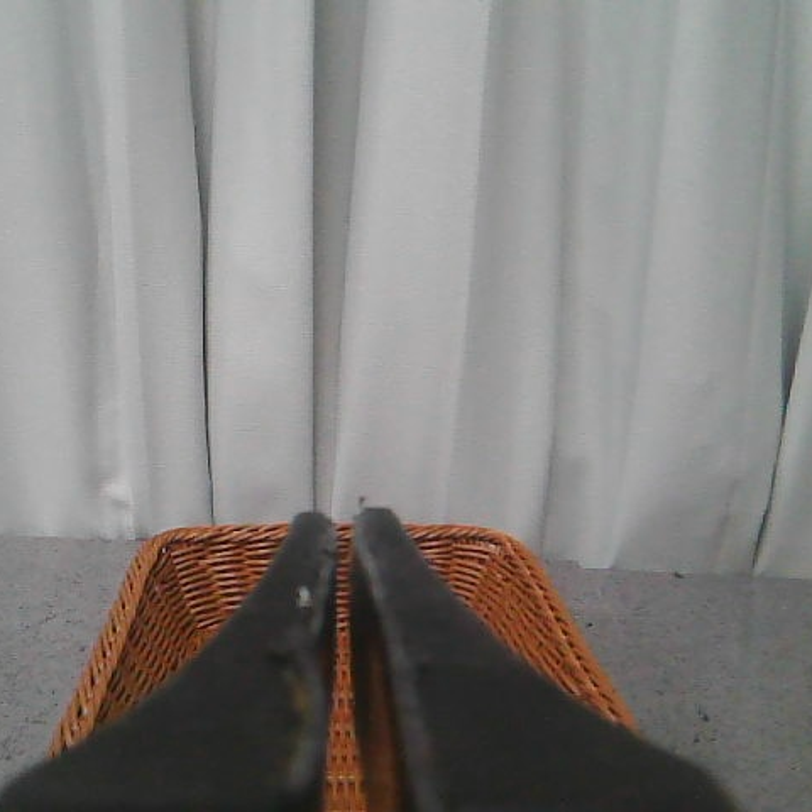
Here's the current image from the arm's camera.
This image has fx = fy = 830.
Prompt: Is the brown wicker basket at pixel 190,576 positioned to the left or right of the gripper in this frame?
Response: Left.

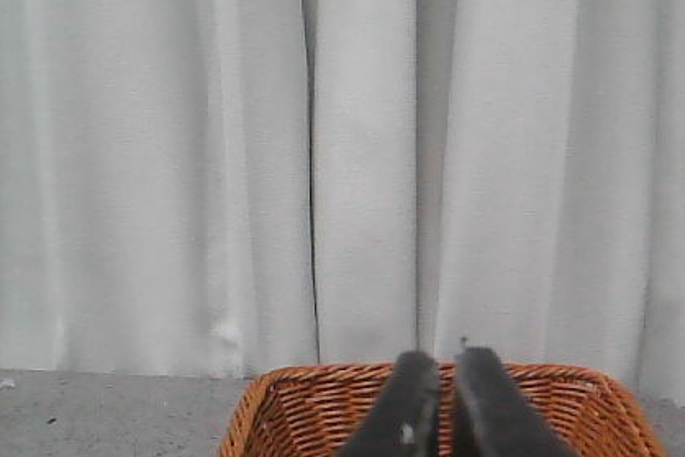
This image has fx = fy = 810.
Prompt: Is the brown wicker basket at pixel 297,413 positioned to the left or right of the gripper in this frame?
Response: Left.

